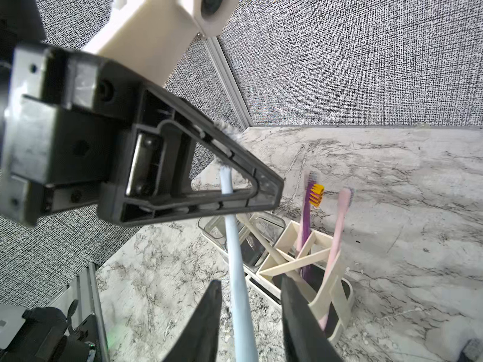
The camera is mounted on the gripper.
Side of the toothbrush at (336, 244) with respect to the end effector: left or right?
right

From the tips of the fingers, how far forward along the approach axis is the toothbrush at (336, 244)?
10.1 cm

